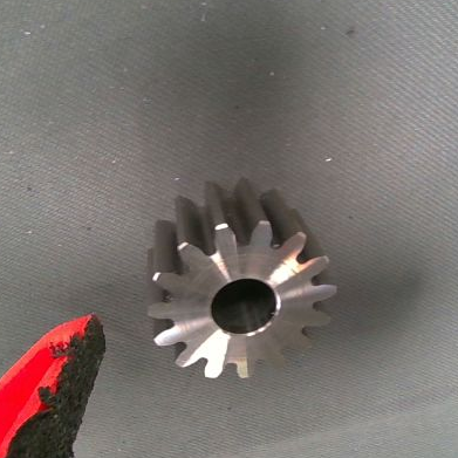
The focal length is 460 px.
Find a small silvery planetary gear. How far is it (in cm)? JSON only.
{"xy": [237, 265], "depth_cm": 9.3}
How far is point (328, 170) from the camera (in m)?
0.115
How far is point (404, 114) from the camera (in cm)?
11.2
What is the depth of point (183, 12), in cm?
9.3
